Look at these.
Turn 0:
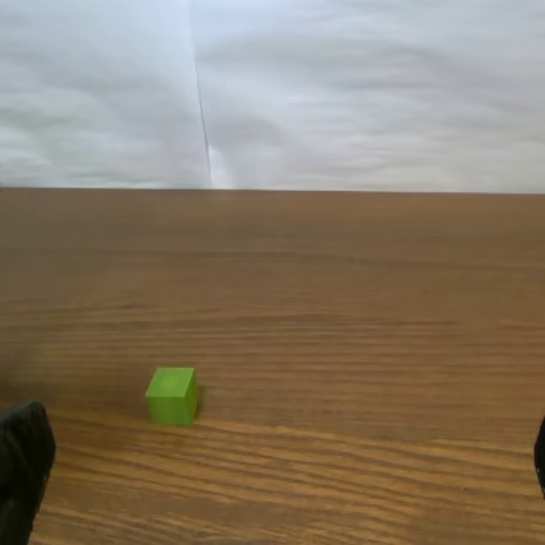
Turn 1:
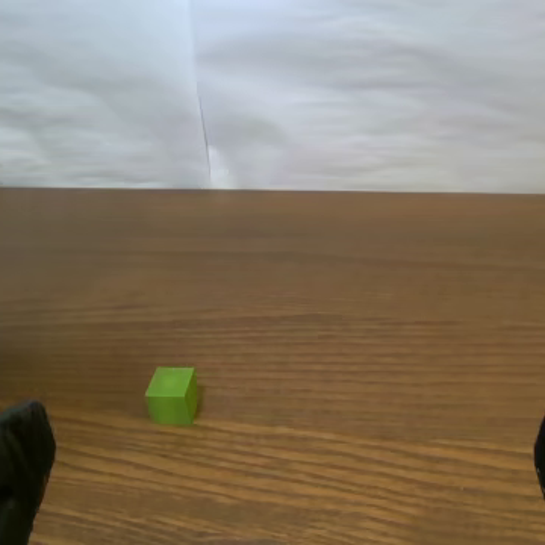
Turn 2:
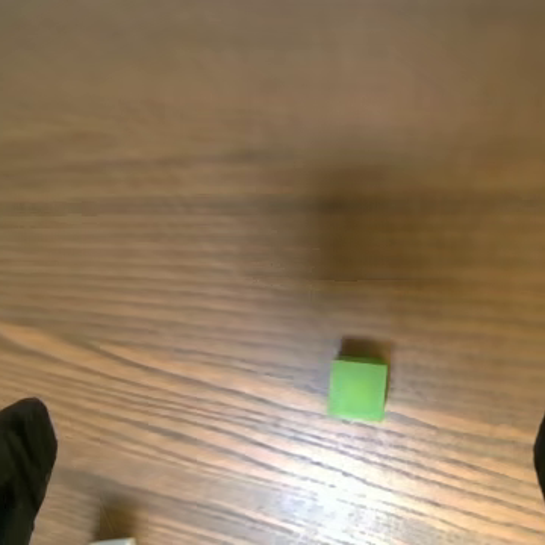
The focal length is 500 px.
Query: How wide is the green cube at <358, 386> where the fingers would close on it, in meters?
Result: 0.027 meters
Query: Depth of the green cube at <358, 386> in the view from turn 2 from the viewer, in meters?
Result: 0.241 meters
